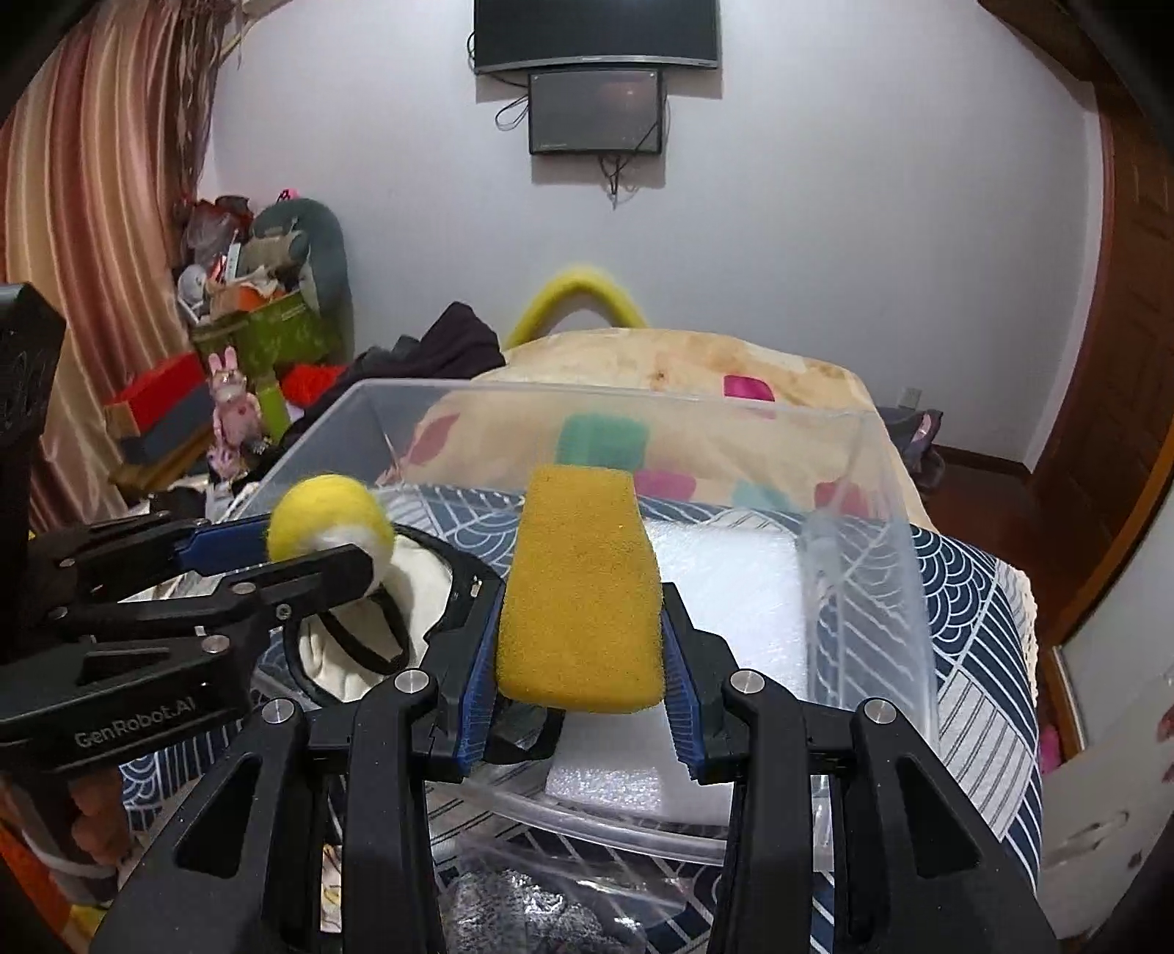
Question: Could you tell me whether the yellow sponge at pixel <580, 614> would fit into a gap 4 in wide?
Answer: yes

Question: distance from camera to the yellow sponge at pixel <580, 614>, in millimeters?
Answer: 104 mm

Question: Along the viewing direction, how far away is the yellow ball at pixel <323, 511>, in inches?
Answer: 5.2 in

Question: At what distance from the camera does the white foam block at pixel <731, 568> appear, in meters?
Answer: 0.161 m

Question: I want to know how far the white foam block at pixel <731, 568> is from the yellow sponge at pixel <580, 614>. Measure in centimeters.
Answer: 8.1 cm

